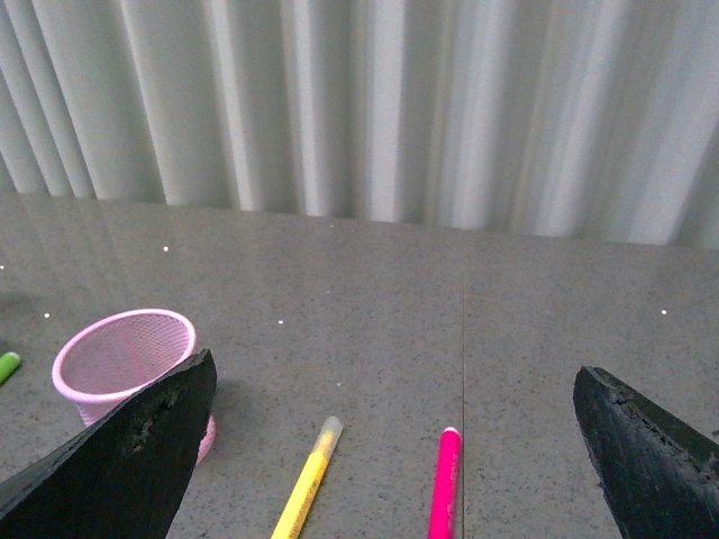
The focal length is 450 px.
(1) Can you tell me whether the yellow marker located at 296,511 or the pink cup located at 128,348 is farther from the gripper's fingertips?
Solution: The pink cup
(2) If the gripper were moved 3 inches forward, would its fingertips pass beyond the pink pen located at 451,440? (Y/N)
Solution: N
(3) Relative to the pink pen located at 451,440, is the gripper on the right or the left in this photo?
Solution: Left
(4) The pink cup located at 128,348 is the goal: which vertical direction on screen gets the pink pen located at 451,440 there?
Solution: Up
